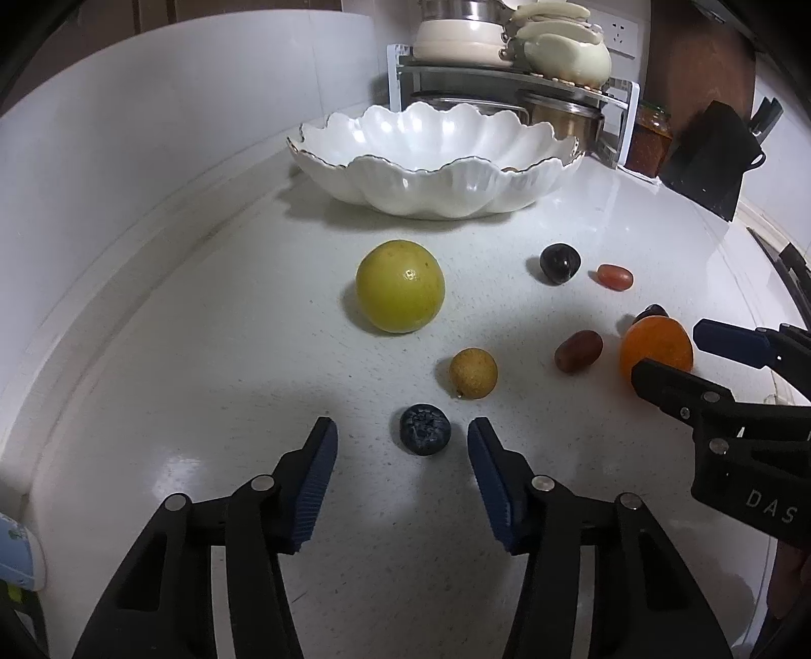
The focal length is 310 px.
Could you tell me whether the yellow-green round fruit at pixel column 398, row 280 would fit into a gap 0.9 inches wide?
no
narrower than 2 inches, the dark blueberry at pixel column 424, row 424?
yes
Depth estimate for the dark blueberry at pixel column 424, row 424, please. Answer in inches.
4.9
